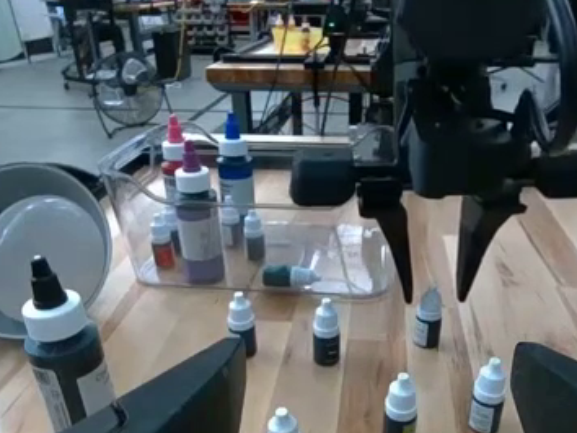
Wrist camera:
Prompt: Tell me the sideways offset of the purple-tipped bottle @ 198,212 relative to the end effector. In m, please.
Response: 0.128 meters left

Prompt: sideways and vertical correction to aim the gripper at the white cap @ 400,402? In m, please.
Response: 0.021 meters right and 0.109 meters down

Prompt: Tell me how much farther the gripper must advance to line up with the purple-tipped bottle @ 198,212. In m, please.
Response: roughly 0.324 meters

Prompt: Along the approach direction, how far is the white cap @ 400,402 past the fingertips? In m, please.
Response: roughly 0.151 meters

